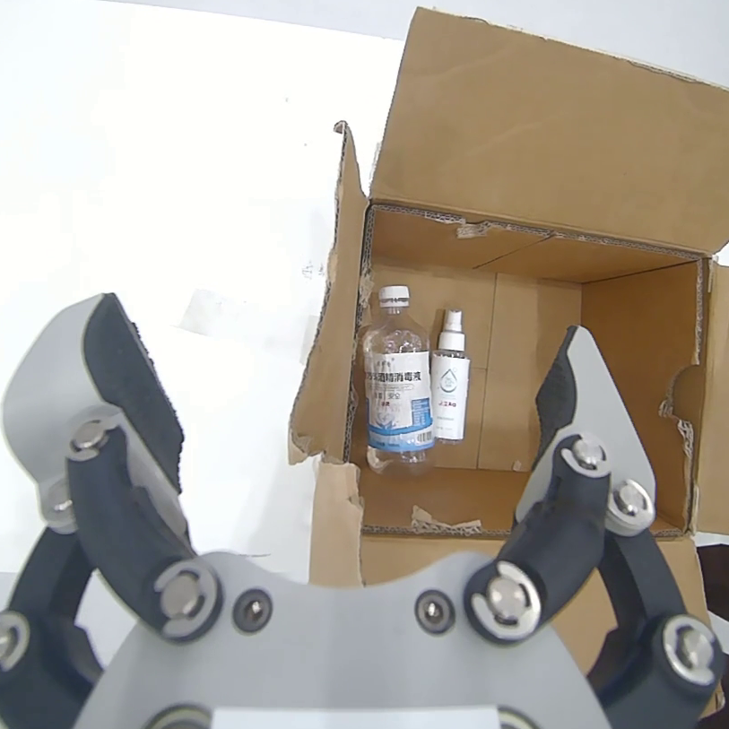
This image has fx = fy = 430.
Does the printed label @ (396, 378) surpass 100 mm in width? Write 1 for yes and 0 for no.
0
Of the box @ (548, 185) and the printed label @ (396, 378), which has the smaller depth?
The box.
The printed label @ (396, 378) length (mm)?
Approx. 90 mm.
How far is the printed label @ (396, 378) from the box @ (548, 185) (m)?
Approx. 0.204 m.
